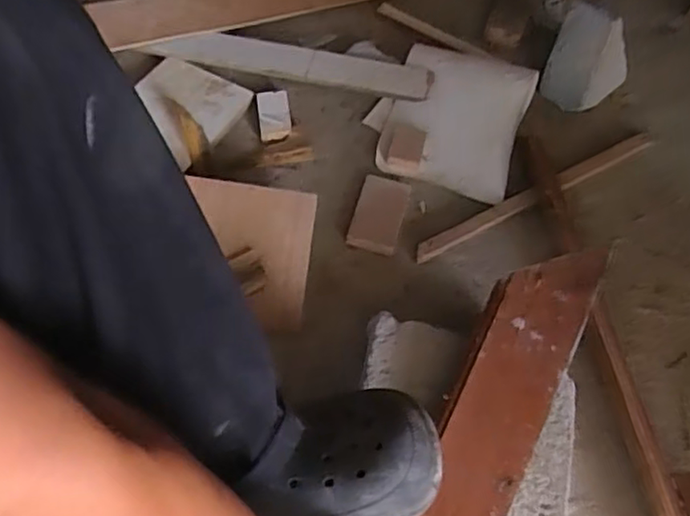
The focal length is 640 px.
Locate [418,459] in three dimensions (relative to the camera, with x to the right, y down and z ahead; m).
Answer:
(0.055, 0.150, 0.483)

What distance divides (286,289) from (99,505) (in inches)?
19.09

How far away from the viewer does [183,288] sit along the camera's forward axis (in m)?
0.344

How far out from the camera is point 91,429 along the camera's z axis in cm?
23.5

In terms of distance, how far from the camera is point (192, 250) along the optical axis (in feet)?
1.108

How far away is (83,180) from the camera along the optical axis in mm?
271

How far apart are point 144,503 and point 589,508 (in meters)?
0.524

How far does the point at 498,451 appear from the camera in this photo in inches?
21.78

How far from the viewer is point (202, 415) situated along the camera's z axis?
451 millimetres

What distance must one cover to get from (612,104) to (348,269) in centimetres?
47.6

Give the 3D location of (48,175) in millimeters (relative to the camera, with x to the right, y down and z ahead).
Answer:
(-117, -32, 253)

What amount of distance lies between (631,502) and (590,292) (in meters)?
0.222

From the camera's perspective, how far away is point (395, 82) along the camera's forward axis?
33.53 inches

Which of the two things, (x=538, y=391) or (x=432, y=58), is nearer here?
(x=538, y=391)

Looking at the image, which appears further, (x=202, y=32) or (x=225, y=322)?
(x=202, y=32)

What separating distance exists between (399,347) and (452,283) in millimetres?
148

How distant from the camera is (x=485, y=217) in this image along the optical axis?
77.8 centimetres

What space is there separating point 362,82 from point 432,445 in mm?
520

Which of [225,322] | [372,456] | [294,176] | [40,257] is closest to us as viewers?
[40,257]

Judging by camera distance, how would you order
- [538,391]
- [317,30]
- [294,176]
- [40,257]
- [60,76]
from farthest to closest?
[317,30] → [294,176] → [538,391] → [40,257] → [60,76]

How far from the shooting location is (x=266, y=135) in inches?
32.12

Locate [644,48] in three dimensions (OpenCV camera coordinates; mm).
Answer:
(468, -328, 998)

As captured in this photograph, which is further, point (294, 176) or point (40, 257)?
point (294, 176)
